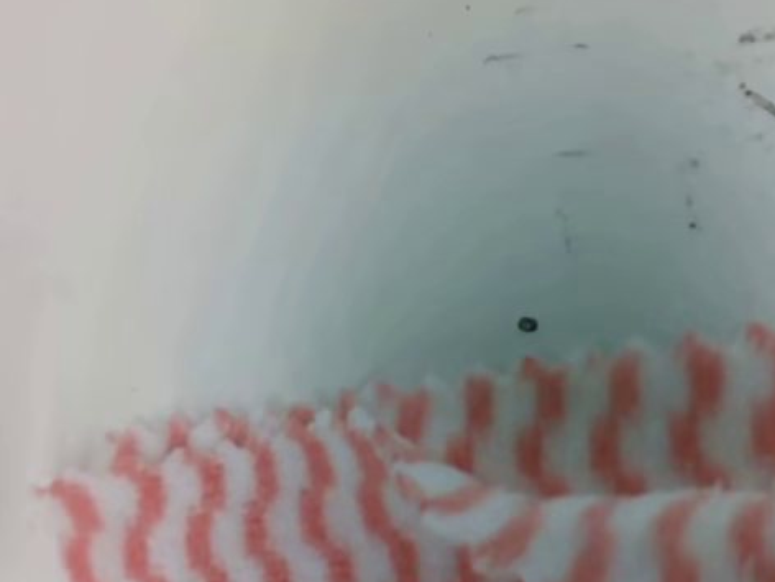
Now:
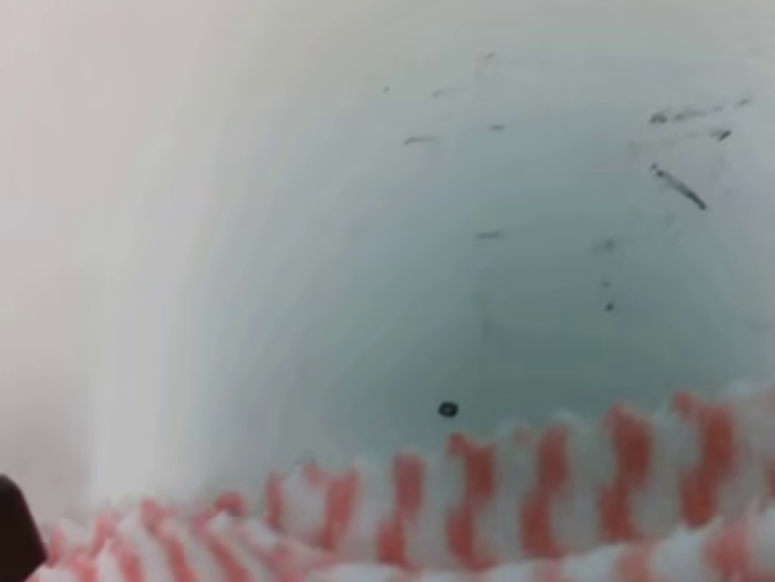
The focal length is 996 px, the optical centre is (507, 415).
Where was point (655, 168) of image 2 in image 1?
[743, 88]
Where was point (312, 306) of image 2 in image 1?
[389, 222]
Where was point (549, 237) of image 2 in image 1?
[632, 156]
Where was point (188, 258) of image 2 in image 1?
[263, 174]
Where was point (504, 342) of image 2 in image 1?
[585, 260]
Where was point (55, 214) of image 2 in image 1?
[127, 128]
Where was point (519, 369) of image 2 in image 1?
[599, 286]
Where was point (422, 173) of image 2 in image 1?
[503, 91]
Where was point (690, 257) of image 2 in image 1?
out of view
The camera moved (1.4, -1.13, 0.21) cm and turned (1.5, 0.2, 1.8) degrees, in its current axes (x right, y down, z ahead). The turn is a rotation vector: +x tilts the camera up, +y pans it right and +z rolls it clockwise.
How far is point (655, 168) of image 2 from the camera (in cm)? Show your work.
In image 1: (743, 88)
Lens distortion: small
Without the rotation = (743, 88) rotated by (-1.5, -0.2, -1.8) degrees = (728, 110)
Parallax in x = 728 − 655 = 73 px
Pixels from centre = 728 − 507 = 221 px
Depth = (focal length × move right − pixels from centre × move ahead) / parallax = (996 × 1.4 − 221 × 0.21) / 73 = (1394.4 − 46.41) / 73 = 1347.99 / 73 = 18.5 cm
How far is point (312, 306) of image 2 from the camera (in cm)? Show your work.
In image 1: (389, 222)
Lens distortion: small
Without the rotation = (389, 222) rotated by (-1.5, -0.2, -1.8) degrees = (380, 253)
Parallax in x = 380 − 312 = 68 px
Pixels from centre = 380 − 507 = -127 px
Depth = (focal length × move right − pixels from centre × move ahead) / parallax = (996 × 1.4 − (-127) × 0.21) / 68 = (1394.4 − (-26.67)) / 68 = 1421.07 / 68 = 20.9 cm
